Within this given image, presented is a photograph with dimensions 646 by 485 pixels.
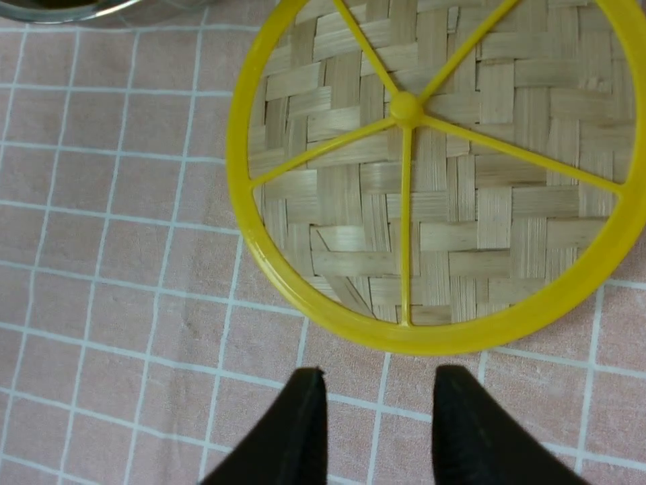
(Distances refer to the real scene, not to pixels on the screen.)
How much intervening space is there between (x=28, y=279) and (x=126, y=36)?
0.562ft

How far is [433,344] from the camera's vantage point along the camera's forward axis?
289 millimetres

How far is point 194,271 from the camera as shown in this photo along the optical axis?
36.4cm

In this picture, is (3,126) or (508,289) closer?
(508,289)

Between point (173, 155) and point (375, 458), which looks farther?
point (173, 155)

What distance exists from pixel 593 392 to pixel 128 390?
0.260 metres

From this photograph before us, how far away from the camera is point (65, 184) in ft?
1.357

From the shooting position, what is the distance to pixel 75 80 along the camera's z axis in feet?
1.386

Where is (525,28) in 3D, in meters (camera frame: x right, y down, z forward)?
(0.095, -0.100, 0.283)

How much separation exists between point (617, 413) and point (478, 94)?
0.158 meters

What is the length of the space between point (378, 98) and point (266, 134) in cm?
6.9

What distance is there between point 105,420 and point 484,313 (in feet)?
0.780

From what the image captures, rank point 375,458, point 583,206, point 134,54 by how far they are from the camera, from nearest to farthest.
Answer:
point 583,206
point 375,458
point 134,54

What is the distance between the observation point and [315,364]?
32.6cm

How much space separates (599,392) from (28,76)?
16.30 inches

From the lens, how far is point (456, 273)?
11.16 inches

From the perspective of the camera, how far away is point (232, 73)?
37.2 cm

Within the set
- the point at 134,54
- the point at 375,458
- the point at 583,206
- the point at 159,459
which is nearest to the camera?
the point at 583,206

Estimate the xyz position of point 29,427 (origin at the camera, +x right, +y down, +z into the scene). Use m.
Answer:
(-0.186, 0.117, 0.398)

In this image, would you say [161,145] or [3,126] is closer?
[161,145]

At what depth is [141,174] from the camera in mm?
389

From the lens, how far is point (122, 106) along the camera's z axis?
40.3 cm

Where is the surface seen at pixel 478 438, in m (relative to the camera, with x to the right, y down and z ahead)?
(0.022, 0.028, 0.085)
